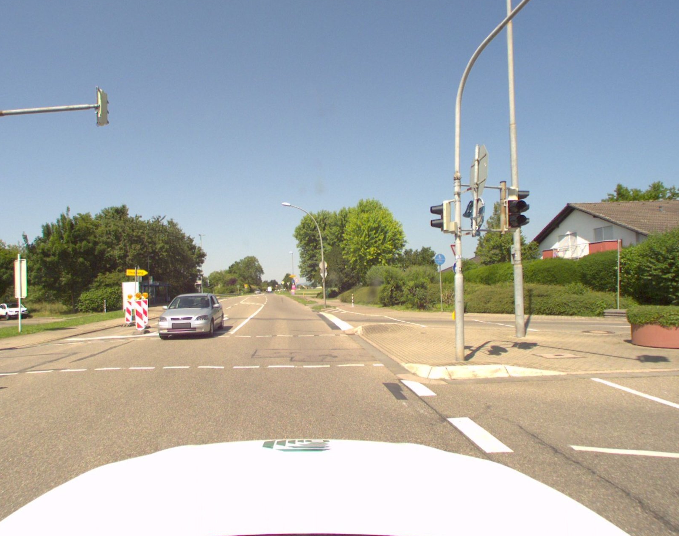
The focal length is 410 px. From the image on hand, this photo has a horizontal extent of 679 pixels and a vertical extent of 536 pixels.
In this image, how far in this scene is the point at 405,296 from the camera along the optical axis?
1004 inches

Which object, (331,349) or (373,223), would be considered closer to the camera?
(331,349)

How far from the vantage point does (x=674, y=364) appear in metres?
8.03

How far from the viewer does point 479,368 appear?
7233 mm

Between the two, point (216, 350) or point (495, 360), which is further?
point (216, 350)

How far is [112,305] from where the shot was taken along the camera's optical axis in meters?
36.2

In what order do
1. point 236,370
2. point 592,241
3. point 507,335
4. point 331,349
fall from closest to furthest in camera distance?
point 236,370, point 331,349, point 507,335, point 592,241

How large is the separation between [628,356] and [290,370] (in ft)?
21.9

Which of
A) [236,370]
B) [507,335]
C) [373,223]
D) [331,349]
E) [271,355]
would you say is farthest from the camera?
[373,223]

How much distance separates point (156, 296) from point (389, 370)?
178 feet

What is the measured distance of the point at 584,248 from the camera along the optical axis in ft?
108

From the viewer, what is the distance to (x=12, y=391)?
18.5 ft

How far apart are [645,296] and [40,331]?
26596 mm

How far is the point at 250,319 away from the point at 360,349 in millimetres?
11023

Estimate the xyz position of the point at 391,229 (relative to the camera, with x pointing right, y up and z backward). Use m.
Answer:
(6.31, 4.74, -53.96)

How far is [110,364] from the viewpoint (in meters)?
7.84

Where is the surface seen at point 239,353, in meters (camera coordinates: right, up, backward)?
(-2.38, -1.97, -9.34)

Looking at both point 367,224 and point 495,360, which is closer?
point 495,360

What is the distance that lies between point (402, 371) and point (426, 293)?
16.9 meters

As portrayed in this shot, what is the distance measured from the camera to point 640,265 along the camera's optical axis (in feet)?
59.1

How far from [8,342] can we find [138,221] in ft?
125

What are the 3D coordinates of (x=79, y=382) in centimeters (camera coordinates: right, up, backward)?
(-431, -187, -627)

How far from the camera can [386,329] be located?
14.0m
